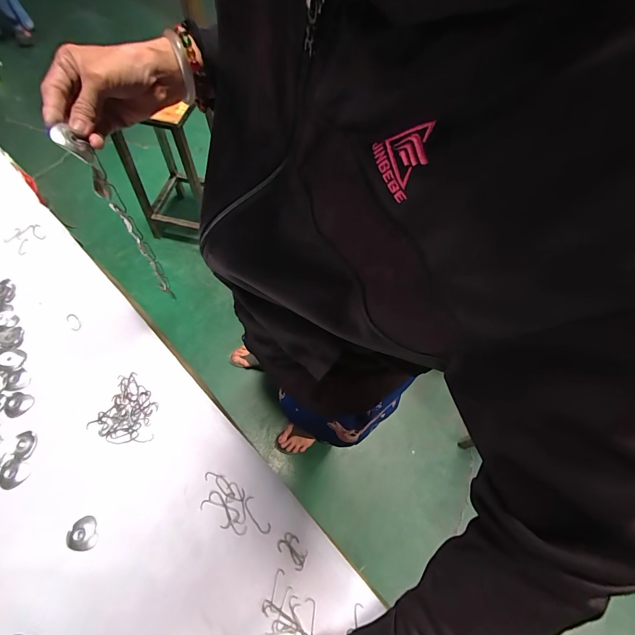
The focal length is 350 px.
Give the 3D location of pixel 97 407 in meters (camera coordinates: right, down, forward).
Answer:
(-0.308, 0.126, 0.478)

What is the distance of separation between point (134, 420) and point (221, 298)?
3.231 ft

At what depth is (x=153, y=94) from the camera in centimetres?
34.9

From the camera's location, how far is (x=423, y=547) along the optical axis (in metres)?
1.052

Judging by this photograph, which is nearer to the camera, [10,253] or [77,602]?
[77,602]

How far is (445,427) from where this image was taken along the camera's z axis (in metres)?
1.257

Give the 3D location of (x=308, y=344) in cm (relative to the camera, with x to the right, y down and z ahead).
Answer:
(-0.8, 2.5, 32.1)

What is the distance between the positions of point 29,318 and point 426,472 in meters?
1.175

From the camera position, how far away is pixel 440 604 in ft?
0.864

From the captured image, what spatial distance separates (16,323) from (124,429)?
25.9 cm

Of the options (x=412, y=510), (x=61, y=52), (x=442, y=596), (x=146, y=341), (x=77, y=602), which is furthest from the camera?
(x=412, y=510)

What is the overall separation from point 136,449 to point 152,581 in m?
0.155

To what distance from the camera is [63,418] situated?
0.474 metres

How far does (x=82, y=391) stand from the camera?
1.607 ft

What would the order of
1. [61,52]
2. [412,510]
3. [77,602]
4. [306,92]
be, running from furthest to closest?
[412,510], [77,602], [61,52], [306,92]

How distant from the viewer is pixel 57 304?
1.819 feet

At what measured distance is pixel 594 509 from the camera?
0.503ft

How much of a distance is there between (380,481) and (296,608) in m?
0.851

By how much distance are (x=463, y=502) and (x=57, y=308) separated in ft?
4.134

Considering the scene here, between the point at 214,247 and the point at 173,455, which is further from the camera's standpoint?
the point at 173,455

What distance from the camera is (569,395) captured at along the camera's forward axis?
0.144m

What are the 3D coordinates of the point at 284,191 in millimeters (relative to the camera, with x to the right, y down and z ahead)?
(-24, -91, 250)

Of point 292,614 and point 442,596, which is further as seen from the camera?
point 292,614
